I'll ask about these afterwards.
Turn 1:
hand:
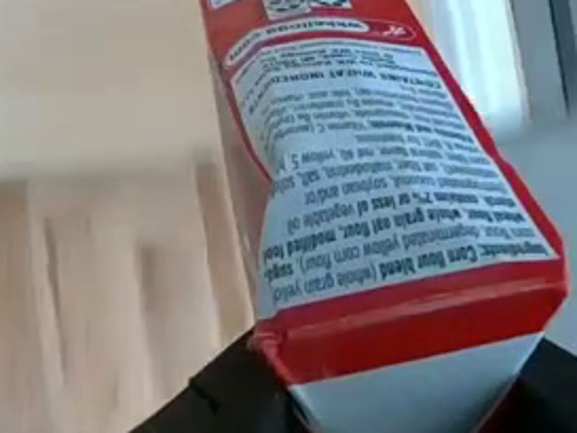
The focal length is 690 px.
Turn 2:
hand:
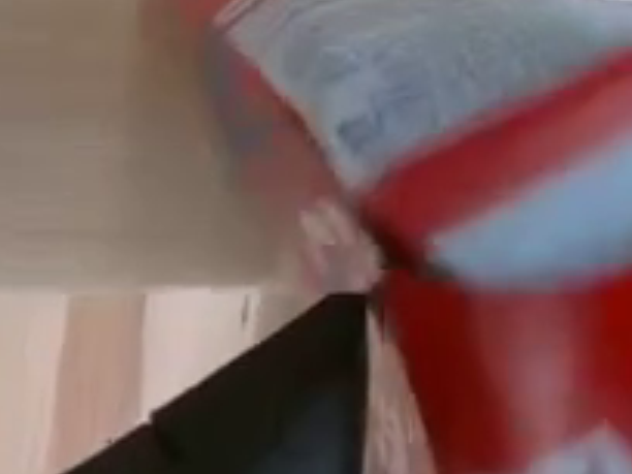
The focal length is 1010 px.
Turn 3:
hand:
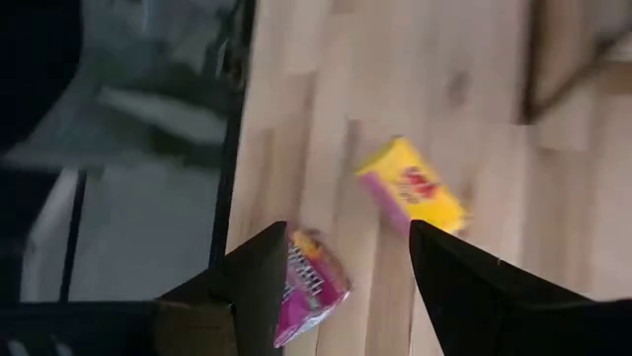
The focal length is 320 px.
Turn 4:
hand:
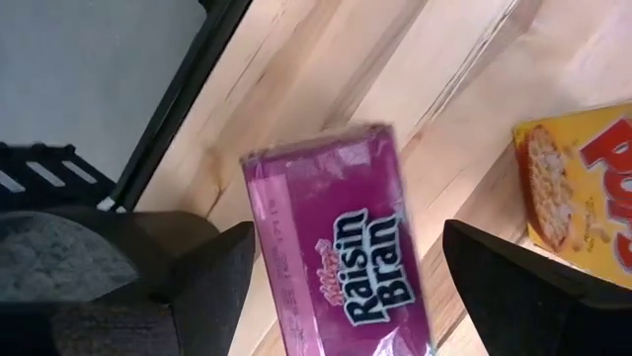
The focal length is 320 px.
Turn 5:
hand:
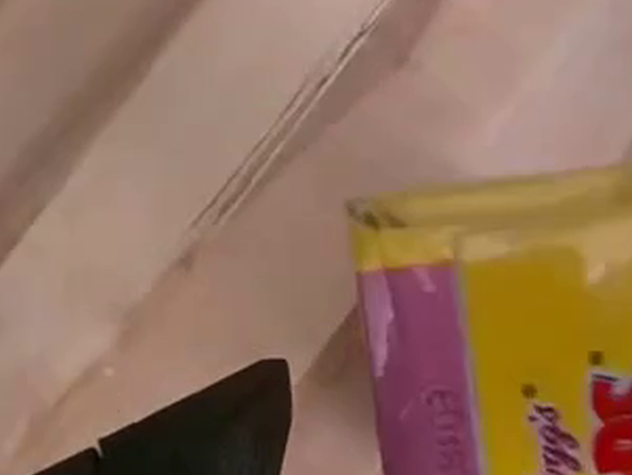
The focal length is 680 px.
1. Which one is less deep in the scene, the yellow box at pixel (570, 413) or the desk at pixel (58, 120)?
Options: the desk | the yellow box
the yellow box
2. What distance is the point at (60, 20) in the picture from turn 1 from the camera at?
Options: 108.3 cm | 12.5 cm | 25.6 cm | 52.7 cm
25.6 cm
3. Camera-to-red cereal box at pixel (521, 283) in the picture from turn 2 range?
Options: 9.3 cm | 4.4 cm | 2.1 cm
9.3 cm
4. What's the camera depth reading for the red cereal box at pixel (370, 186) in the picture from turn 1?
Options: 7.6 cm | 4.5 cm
7.6 cm
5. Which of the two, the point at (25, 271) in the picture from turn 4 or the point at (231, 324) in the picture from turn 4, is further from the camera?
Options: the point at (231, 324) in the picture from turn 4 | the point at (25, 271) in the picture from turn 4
the point at (25, 271) in the picture from turn 4
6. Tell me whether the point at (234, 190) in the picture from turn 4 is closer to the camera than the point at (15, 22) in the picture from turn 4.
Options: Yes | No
Yes
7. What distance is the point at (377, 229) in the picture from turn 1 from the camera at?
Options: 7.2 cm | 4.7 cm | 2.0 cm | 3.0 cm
7.2 cm
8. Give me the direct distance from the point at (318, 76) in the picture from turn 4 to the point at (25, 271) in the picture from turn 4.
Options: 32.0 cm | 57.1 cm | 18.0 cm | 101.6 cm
18.0 cm
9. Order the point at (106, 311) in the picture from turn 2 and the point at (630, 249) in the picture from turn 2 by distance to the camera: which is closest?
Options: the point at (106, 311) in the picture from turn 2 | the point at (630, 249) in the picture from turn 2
the point at (630, 249) in the picture from turn 2
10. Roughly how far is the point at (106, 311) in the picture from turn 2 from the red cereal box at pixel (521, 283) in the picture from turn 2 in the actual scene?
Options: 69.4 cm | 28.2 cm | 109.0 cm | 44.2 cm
28.2 cm
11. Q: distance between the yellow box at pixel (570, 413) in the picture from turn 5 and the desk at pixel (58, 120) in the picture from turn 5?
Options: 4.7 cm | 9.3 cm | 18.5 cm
18.5 cm
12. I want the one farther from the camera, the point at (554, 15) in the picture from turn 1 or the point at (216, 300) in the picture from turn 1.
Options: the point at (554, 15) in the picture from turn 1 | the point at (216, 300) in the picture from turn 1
the point at (554, 15) in the picture from turn 1
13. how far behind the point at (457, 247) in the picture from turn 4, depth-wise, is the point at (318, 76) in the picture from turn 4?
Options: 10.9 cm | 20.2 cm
10.9 cm
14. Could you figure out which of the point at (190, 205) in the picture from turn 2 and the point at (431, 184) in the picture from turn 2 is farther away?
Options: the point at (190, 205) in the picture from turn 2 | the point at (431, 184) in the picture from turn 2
the point at (190, 205) in the picture from turn 2
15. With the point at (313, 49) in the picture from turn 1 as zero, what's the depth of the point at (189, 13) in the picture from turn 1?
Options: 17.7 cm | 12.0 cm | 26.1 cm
17.7 cm
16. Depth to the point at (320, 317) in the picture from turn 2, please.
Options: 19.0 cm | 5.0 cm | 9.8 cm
9.8 cm
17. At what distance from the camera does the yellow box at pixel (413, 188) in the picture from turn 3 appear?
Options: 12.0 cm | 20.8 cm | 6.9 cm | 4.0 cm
20.8 cm
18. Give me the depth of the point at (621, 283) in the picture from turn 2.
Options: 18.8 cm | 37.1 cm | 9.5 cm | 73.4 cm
9.5 cm
